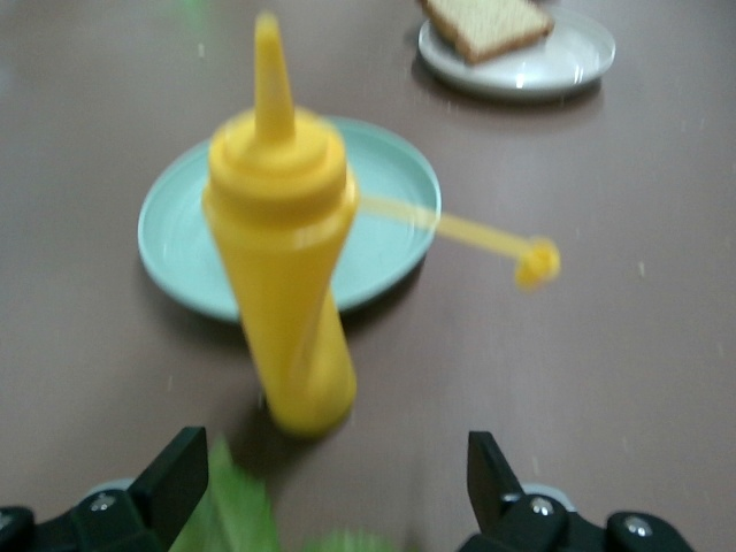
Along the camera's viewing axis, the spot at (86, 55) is 0.51 metres out.
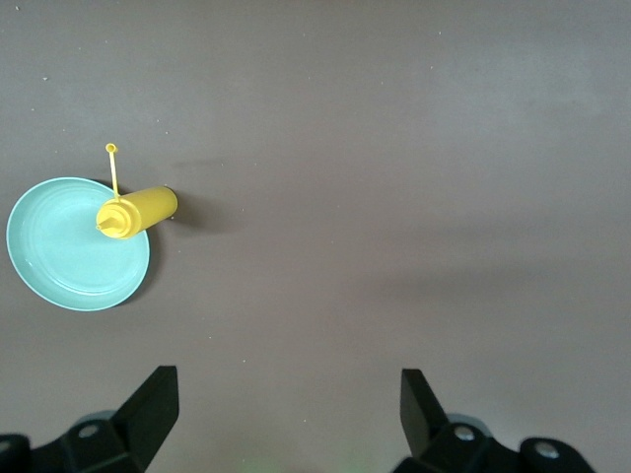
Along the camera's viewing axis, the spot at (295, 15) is 0.51 metres out.
